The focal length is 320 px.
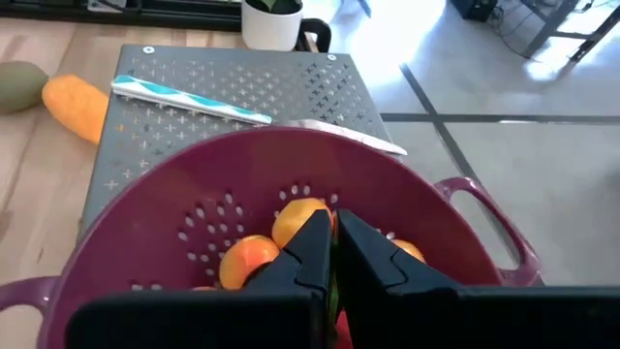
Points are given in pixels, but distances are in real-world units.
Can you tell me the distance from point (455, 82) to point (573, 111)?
2.914 feet

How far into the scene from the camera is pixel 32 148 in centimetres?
34.8

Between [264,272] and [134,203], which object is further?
[134,203]

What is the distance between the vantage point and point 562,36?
2648mm

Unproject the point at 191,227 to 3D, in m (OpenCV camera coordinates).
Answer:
(-0.054, 0.025, 0.146)

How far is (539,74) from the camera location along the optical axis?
2532 millimetres

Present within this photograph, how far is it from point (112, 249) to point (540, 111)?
272.0cm

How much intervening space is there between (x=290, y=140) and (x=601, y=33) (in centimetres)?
369.9

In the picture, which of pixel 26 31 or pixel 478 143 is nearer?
pixel 26 31

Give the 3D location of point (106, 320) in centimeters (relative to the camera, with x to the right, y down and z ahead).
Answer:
(-2.2, 1.6, 3.4)

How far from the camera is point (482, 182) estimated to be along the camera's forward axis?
1.664 metres

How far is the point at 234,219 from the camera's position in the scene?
6.37 inches

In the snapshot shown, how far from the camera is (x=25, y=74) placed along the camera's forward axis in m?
0.361

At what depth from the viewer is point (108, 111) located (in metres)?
0.226

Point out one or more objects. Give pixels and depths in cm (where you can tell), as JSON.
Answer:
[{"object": "small red fruit", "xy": [338, 329]}, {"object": "striped stick", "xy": [189, 99], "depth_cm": 23.6}]

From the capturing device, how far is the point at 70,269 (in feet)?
0.310

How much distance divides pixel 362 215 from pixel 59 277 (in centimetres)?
12.4

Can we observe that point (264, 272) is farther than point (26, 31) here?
No
